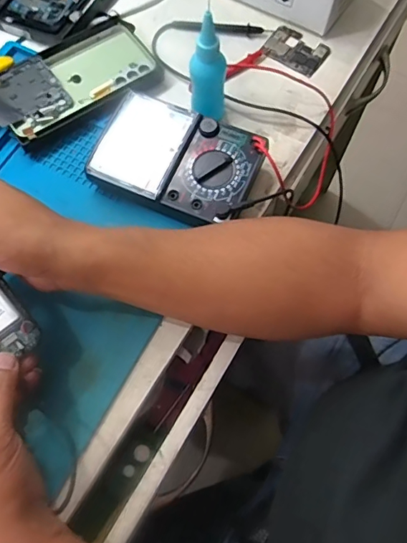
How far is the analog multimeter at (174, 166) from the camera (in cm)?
45.5
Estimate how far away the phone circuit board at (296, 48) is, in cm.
53.5
